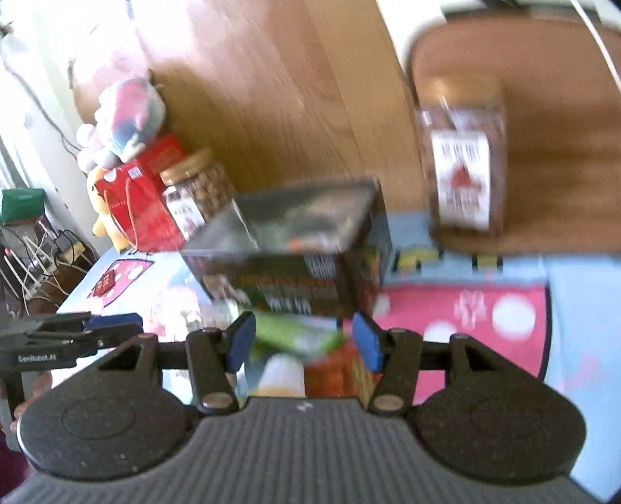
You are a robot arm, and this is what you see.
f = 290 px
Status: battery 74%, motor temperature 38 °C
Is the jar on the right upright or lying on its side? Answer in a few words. It is upright.
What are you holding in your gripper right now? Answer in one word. Nothing
Is the camera more than 18 cm away from the plush toy located at column 128, row 113? Yes.
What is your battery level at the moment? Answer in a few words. 74%
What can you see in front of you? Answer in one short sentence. I see a dark box, two lidded jars, plush toys, a red bag, and some colourful packets on a pink and blue cloth.
depth from camera for the green packet located at column 299, row 335 23.5 cm.
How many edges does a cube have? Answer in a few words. Twelve edges
